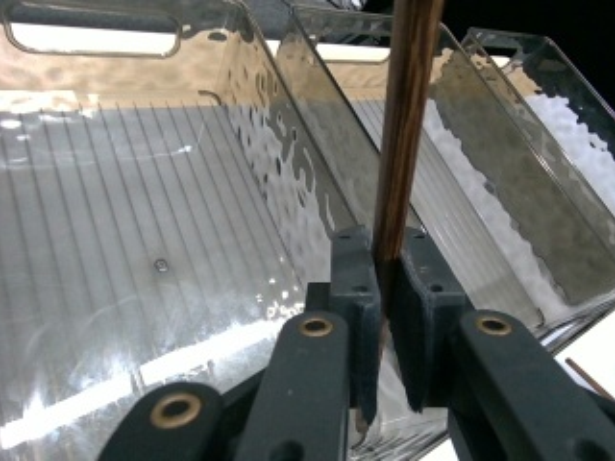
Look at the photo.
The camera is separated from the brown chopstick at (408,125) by 7.4 centimetres.
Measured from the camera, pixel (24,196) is 22.5 centimetres away.
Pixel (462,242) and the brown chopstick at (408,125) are 27.9 centimetres apart.
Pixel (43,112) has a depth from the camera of 25.4 centimetres.
